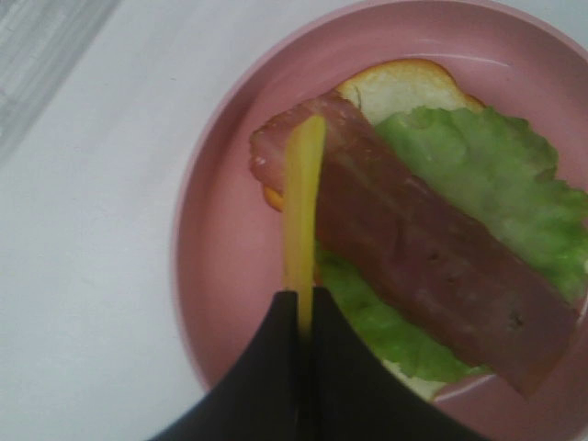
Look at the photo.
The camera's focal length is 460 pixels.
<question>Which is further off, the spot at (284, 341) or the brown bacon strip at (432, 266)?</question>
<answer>The brown bacon strip at (432, 266)</answer>
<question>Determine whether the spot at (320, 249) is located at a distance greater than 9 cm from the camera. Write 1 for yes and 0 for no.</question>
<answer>1</answer>
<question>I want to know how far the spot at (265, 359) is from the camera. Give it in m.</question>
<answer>About 0.084 m</answer>
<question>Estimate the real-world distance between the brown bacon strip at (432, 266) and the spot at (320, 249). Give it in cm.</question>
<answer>About 4.5 cm</answer>
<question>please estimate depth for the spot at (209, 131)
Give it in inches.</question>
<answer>About 7.1 in</answer>
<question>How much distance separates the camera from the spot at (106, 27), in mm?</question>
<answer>About 214 mm</answer>
